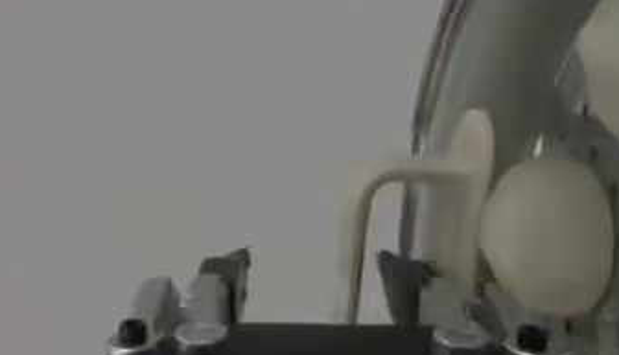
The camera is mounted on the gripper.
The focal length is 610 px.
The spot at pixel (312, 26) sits 483 mm from the camera.
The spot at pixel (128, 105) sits 484 mm from the camera.
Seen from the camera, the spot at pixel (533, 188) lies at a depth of 271 mm.
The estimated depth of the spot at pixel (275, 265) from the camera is 539 mm.
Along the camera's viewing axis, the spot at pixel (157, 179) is 503 mm out.
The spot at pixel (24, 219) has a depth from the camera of 502 mm.
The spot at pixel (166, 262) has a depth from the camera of 526 mm.
